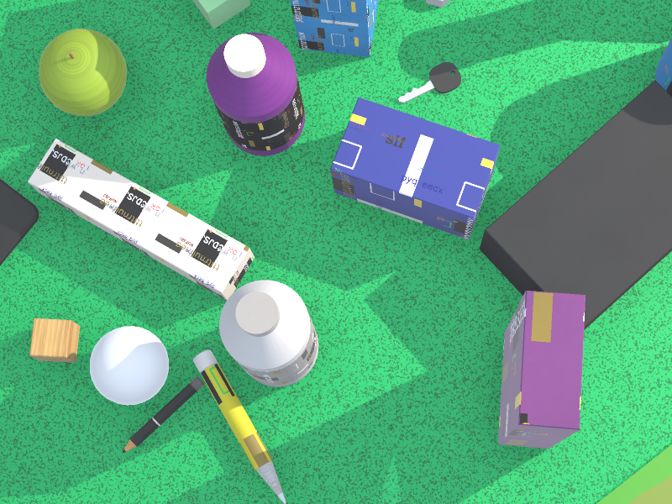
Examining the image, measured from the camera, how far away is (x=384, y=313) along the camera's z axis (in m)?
1.021

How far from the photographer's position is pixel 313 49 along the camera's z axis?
1073 mm

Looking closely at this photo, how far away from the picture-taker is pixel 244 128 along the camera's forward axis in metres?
0.989

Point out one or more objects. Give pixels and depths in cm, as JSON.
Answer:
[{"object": "bottle", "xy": [269, 333], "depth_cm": 87.3}]

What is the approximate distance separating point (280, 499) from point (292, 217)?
0.763ft

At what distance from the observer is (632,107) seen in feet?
3.209

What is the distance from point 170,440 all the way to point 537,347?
0.334 meters

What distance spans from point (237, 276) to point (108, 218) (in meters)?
0.115

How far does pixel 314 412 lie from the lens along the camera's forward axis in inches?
39.59

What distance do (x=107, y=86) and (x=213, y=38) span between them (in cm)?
11.2

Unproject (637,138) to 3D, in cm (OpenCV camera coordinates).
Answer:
(23.7, -8.9, 97.2)

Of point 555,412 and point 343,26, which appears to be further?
point 343,26

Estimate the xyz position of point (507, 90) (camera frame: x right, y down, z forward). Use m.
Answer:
(0.147, -0.138, 1.059)

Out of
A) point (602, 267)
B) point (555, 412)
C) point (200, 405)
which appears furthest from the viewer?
point (200, 405)

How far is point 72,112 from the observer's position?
1.038 meters

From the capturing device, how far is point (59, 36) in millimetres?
1029

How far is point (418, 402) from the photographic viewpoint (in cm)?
100.3
